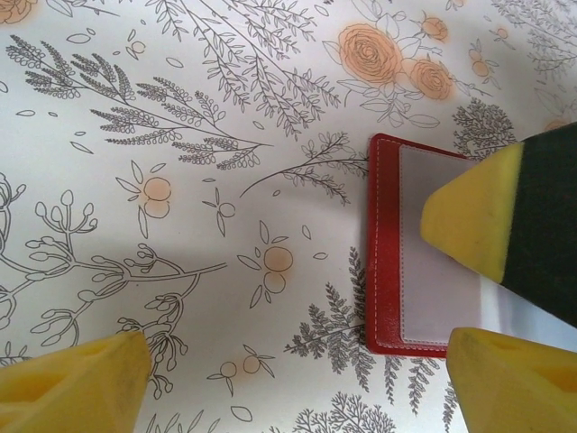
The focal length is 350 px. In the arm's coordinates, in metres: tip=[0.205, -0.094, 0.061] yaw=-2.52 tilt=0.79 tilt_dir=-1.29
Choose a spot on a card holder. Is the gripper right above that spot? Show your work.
Card holder: pixel (386, 271)
Spot straight below the gripper: (255, 337)
Gap right in the image ≈ 0.057 m
Gap up in the image ≈ 0.027 m
Image right, in the arm's axes = (cos(yaw), sin(yaw)) = (cos(-2.52), sin(-2.52)) = (-0.813, -0.582)
Image up, in the arm's axes = (-sin(yaw), cos(yaw)) = (0.582, -0.813)
Move = gap right * image right + gap up * image up = 0.057 * (-0.813, -0.582) + 0.027 * (0.582, -0.813) = (-0.031, -0.055) m
New position = tip + move = (0.205, -0.094) + (-0.031, -0.055) = (0.174, -0.149) m
Length of the move = sqrt((-0.031)^2 + (-0.055)^2) = 0.063 m
Lined up (within 0.02 m)? 0.063 >= 0.02, so no
